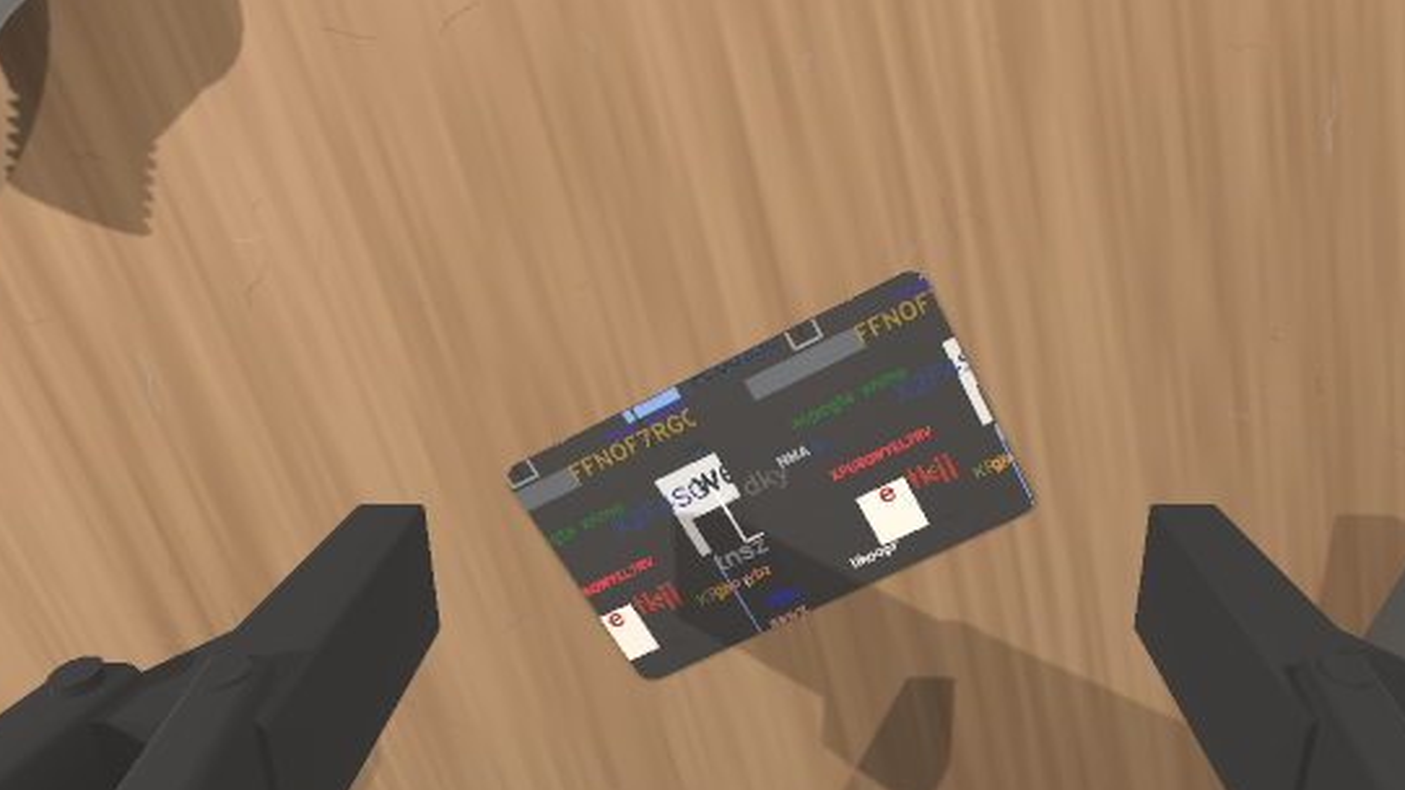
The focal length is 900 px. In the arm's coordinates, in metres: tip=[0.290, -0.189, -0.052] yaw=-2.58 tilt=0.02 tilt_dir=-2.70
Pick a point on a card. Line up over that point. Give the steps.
Card: at (777, 479)
Spot straight below the gripper: (784, 448)
Error right in the image: about -0.002 m
Error up in the image: about -0.006 m
Image right, in the arm's axes = (cos(yaw), sin(yaw)) = (cos(-2.58), sin(-2.58)) = (-0.846, -0.533)
Image up, in the arm's axes = (-sin(yaw), cos(yaw)) = (0.533, -0.846)
Move = error right * image right + error up * image up = -0.002 * (-0.846, -0.533) + (-0.006) * (0.533, -0.846) = (-0.002, 0.006) m
Goal = tip + move = (0.290, -0.189) + (-0.002, 0.006) = (0.288, -0.183) m
Distance to move = sqrt((-0.002)^2 + 0.006^2) = 0.006 m
Already lined up (within 0.02 m)? 0.006 < 0.02, so yes
